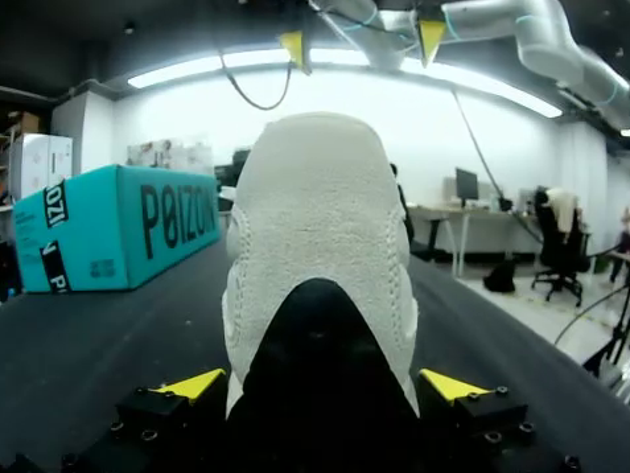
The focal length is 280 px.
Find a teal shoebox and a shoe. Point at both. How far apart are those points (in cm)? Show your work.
Teal shoebox: at (106, 229), depth: about 26.0 cm
Shoe: at (317, 213), depth: about 7.3 cm
Gap across the image: about 26.4 cm
Depth gap = 26.0 - 7.3 = 18.7 cm
Total distance = sqrt(gap across the image^2 + depth gap^2) = sqrt(26.4^2 + 18.7^2) = 32.4 cm
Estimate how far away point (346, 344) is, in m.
0.060
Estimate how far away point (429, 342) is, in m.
0.181
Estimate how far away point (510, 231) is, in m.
3.329
